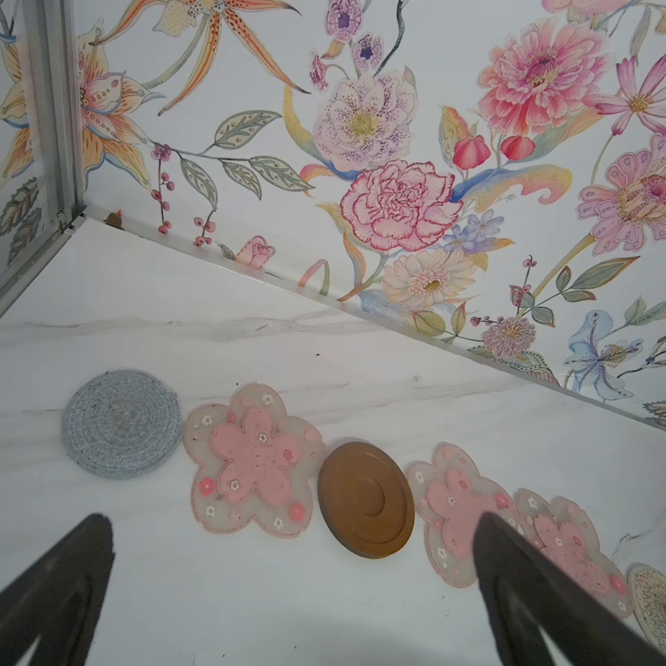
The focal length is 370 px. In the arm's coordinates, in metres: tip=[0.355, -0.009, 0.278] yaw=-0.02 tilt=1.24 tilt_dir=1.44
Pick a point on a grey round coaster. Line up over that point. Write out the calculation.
Grey round coaster: pixel (121, 422)
Going straight down, the gripper lands at: (172, 648)
Error right in the picture ≈ -0.081 m
Error up in the picture ≈ 0.158 m
Picture right, in the arm's axes = (cos(yaw), sin(yaw)) = (cos(-0.02), sin(-0.02)) = (1.000, -0.020)
Picture up, in the arm's axes = (-sin(yaw), cos(yaw)) = (0.020, 1.000)
Move = error right × picture right + error up × picture up = -0.081 × (1.000, -0.020) + 0.158 × (0.020, 1.000) = (-0.078, 0.160) m
Goal = tip + move = (0.355, -0.009) + (-0.078, 0.160) = (0.277, 0.151) m
Distance to move = √((-0.078)² + 0.160²) = 0.178 m
Lined up to begin with (within 0.02 m)? 0.178 ≥ 0.02, so no
